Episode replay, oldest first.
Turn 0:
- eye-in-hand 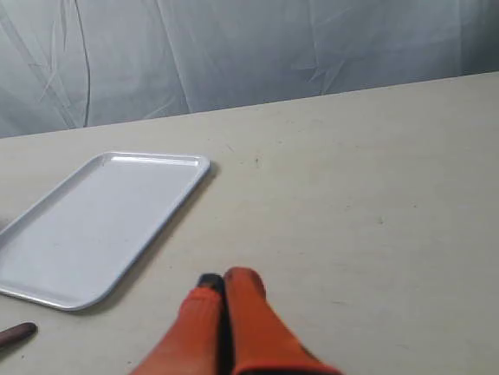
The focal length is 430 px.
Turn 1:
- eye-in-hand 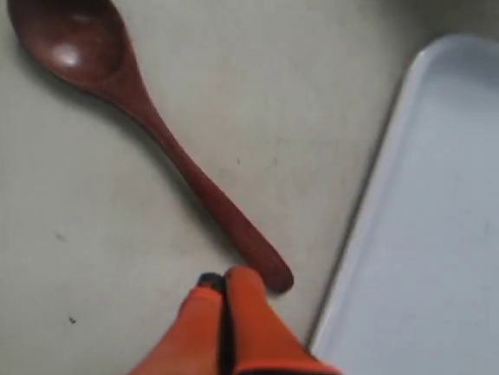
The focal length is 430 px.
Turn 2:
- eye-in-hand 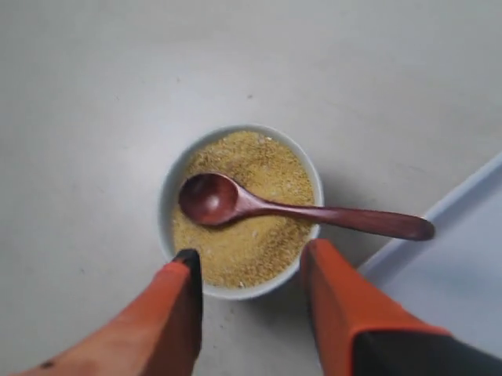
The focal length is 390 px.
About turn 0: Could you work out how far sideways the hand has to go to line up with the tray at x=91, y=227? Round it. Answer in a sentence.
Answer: It comes to 14 centimetres to the left.
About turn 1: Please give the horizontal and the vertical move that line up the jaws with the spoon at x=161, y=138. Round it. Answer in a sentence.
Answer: Shift it 3 centimetres to the left and 3 centimetres up.
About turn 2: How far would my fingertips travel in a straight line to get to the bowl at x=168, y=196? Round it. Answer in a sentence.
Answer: The fingertips are 18 centimetres from the bowl at x=168, y=196.
